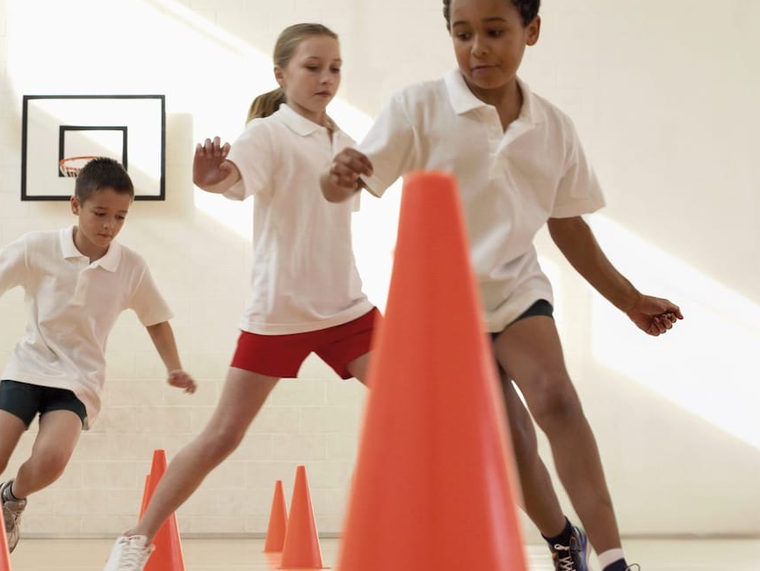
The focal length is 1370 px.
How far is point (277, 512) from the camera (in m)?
5.63
